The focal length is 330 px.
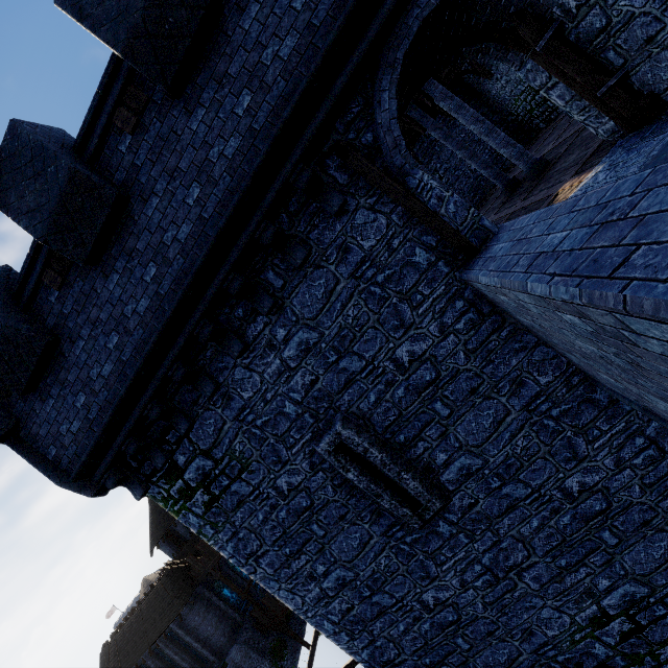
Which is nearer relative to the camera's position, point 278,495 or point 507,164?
point 278,495

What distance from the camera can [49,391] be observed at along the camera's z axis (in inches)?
255

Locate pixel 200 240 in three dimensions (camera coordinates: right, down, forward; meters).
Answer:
(-2.12, -1.49, 5.33)

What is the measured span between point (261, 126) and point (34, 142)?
336cm

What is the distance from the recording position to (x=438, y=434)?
5801mm

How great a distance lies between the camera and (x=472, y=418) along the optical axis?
18.5 ft

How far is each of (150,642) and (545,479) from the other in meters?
43.2

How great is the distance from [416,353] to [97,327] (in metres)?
5.66

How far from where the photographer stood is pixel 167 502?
7.14 metres

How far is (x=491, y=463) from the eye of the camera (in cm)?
575

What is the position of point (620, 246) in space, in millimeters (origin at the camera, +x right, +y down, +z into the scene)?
(1527, -465, 1780)

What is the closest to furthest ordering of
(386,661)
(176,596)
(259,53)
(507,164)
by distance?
(259,53) → (386,661) → (507,164) → (176,596)

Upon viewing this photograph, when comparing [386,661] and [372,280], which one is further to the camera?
[386,661]

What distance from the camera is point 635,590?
5.75 m

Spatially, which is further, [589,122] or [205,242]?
[589,122]

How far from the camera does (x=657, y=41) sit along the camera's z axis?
424 cm

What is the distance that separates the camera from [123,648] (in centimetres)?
3422

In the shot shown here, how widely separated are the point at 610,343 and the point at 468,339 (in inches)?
123

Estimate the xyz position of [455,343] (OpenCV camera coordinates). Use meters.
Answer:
(1.98, 0.16, 5.45)

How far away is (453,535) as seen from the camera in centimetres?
614

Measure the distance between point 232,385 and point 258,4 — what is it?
19.0ft

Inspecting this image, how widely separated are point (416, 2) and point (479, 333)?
4726 millimetres

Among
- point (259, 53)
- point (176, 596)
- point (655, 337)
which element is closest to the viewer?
point (655, 337)
